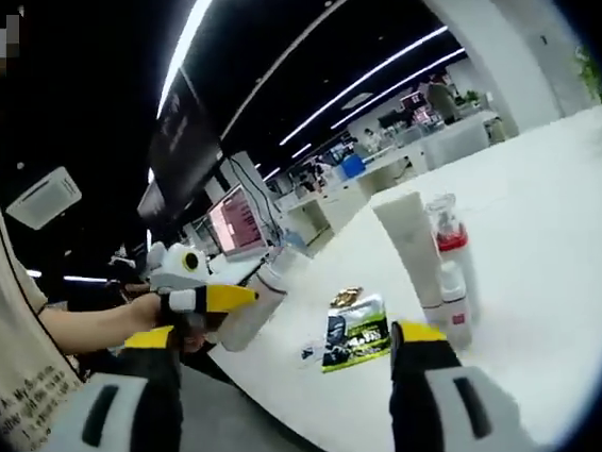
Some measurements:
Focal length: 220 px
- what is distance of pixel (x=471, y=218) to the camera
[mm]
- 417 millimeters
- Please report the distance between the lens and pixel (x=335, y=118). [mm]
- 5175 millimeters
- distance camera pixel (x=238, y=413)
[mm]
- 259 millimeters
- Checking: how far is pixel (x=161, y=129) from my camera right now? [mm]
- 678 millimeters
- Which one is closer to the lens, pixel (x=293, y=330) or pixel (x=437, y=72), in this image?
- pixel (x=293, y=330)
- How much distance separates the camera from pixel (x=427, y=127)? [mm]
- 3311 millimeters
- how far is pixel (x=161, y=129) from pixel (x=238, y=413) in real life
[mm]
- 914 millimeters
